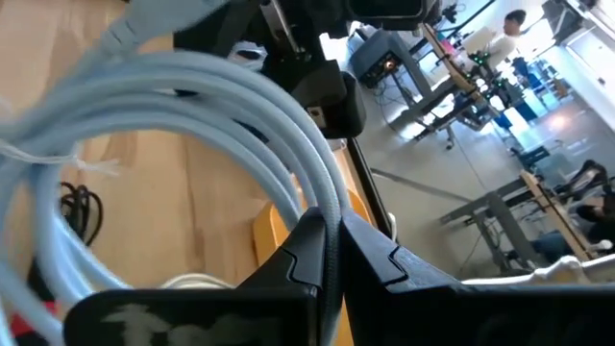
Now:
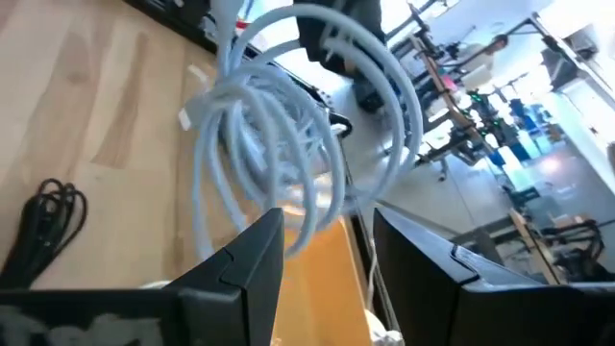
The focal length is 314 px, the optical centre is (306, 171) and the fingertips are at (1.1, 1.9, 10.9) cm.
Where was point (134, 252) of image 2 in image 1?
[155, 247]
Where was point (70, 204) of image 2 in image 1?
[85, 206]
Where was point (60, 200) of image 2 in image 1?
[74, 203]
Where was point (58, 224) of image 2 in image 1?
[75, 227]
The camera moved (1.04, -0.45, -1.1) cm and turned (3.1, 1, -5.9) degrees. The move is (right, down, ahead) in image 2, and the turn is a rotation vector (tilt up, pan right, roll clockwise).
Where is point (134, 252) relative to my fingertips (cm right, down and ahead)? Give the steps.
In image 1: (155, 247)
Lens distortion: small
With the camera's turn undone = (155, 247) rotated by (-3.1, -1, 5.9) degrees = (138, 249)
Disparity in x = 138 − 134 = 4 px, too small to triangulate
Depth by eye ≈ 29.4 cm
Right of the camera ≈ -16.3 cm
Down from the camera ≈ 7.6 cm
From the fingertips = (right, down, depth) − fingertips = (-16.3, 7.6, 29.4) − (1.1, 1.9, 10.9) = (-17.4, 5.7, 18.5) cm
If I closed now, would that point be between the fingertips? no
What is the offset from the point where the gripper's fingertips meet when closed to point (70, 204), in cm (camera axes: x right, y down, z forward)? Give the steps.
In image 1: (85, 206)
Lens distortion: small
With the camera's turn undone = (85, 206) rotated by (-3.1, -1, 5.9) degrees = (72, 200)
Disparity in y = 200 − 204 = -4 px, too small to triangulate
Depth by eye ≈ 27.0 cm
Right of the camera ≈ -20.6 cm
Down from the camera ≈ 2.9 cm
From the fingertips = (right, down, depth) − fingertips = (-20.6, 2.9, 27.0) − (1.1, 1.9, 10.9) = (-21.7, 1.0, 16.1) cm
If I closed now, would that point be between the fingertips? no
